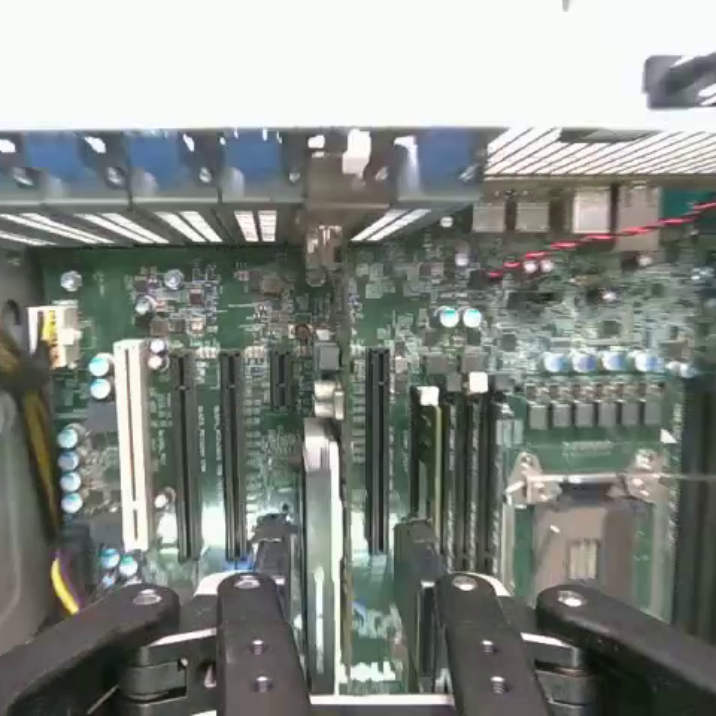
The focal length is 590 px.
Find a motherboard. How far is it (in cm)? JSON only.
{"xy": [498, 373], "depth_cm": 25.4}
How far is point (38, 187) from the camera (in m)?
0.132
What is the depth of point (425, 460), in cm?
25.1
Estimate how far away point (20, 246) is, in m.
0.217
